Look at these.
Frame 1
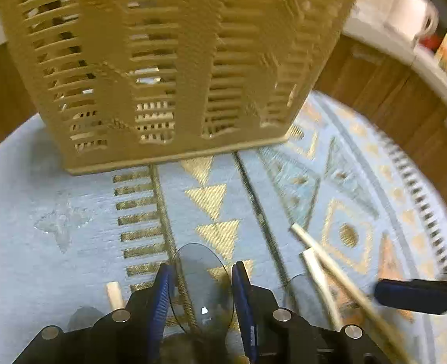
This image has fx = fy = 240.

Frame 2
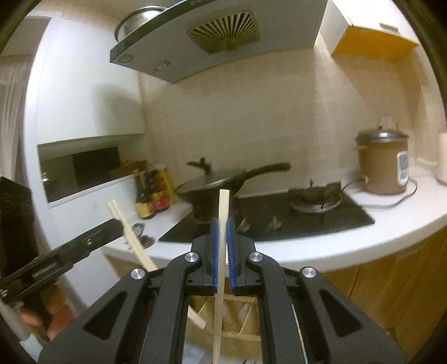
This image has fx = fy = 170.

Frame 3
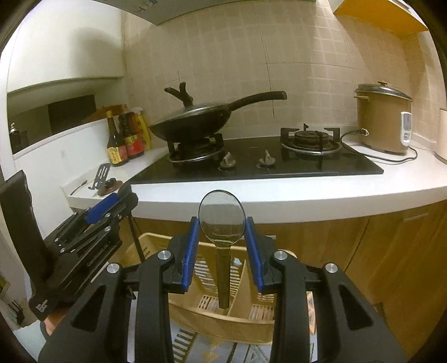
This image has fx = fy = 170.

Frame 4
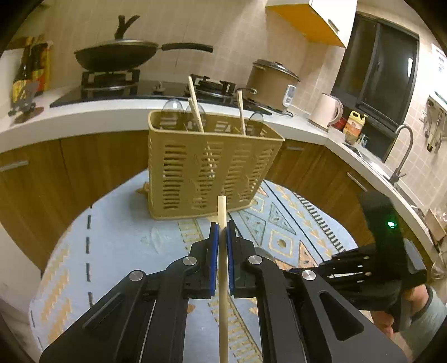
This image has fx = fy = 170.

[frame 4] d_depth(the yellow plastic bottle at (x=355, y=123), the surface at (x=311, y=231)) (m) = 0.692
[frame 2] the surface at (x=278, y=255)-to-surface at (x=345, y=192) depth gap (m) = 0.216
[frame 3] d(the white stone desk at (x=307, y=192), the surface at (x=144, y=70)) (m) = 1.007
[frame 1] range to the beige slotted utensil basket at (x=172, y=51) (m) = 0.095
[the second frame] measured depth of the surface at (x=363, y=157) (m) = 0.513
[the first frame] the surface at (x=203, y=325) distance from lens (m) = 0.107
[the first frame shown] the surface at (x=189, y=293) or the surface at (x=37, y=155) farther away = surface at (x=37, y=155)
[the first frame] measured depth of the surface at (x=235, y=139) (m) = 0.164
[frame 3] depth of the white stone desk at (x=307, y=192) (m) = 0.289
